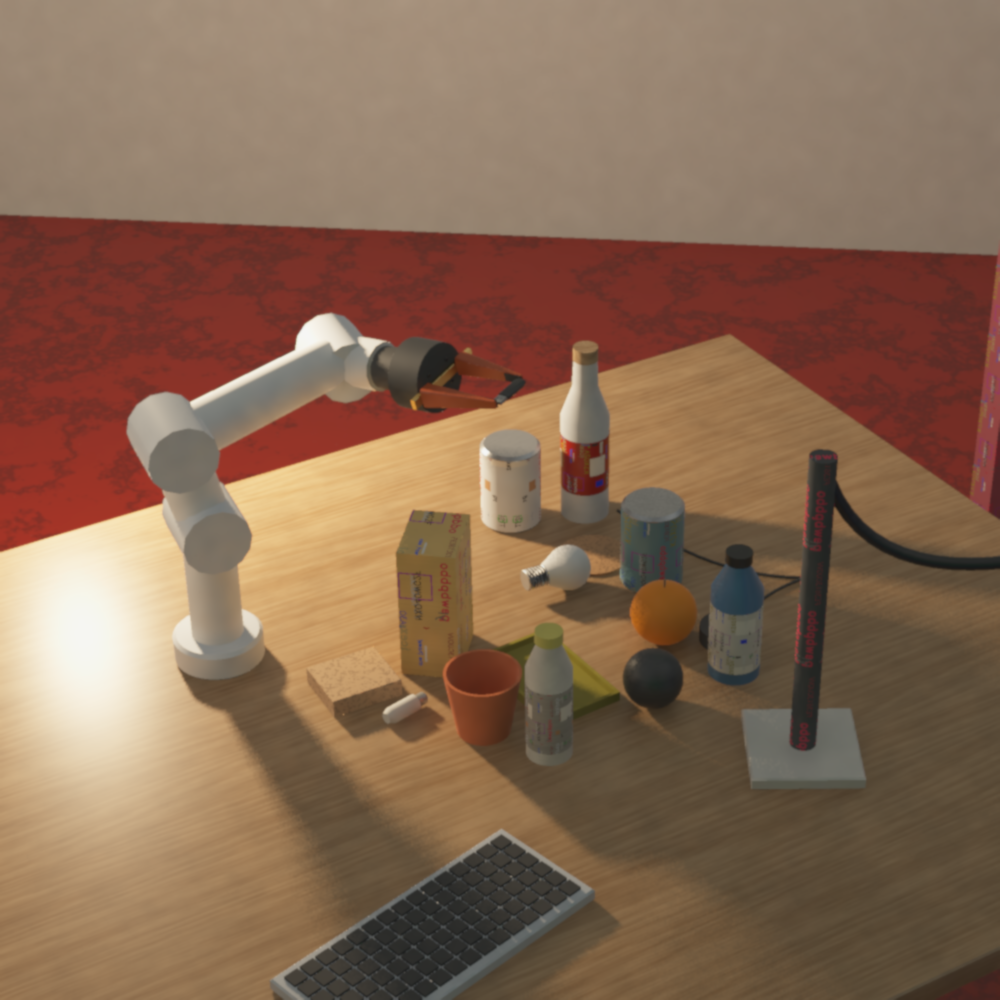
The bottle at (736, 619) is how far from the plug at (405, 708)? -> 0.4 m
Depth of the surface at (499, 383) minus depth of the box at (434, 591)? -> 1.9 m
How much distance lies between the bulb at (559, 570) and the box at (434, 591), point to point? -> 0.2 m
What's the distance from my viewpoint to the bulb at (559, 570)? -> 2.6 m
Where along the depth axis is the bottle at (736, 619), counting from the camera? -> 2.4 m
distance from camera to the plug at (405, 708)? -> 2.4 m
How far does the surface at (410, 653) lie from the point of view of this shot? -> 2.4 m
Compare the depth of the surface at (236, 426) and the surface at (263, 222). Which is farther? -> the surface at (263, 222)
